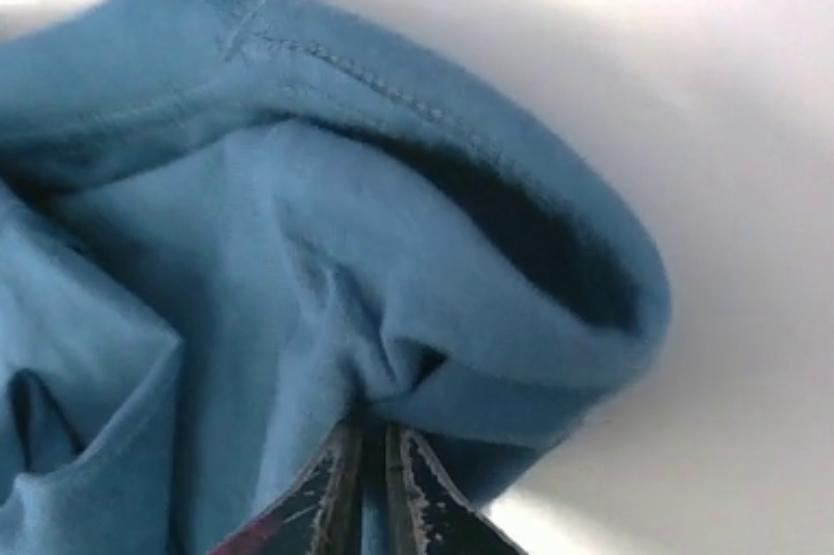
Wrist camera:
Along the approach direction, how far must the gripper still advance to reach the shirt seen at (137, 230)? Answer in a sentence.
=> In the pointing direction, the distance still to close between the jaws and the shirt seen at (137, 230) is 5.1 centimetres.
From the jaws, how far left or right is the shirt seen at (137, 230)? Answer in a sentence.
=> The lateral shift required before the jaws line up with the shirt seen at (137, 230) is 5.1 centimetres left.
